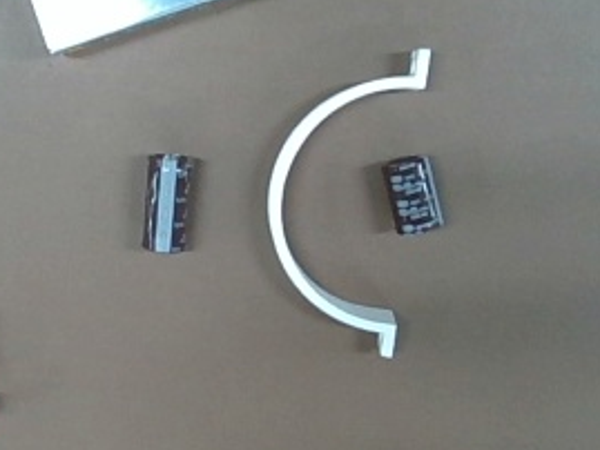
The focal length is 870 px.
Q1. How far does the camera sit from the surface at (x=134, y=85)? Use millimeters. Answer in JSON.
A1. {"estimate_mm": 560}

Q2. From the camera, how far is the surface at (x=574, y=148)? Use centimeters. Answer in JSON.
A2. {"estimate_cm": 59.1}

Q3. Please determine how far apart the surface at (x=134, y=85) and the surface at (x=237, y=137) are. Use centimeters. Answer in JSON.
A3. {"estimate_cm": 7.5}

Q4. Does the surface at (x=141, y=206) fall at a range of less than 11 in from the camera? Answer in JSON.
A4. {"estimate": false}

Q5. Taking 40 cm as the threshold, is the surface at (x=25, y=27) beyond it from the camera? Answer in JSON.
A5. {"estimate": true}

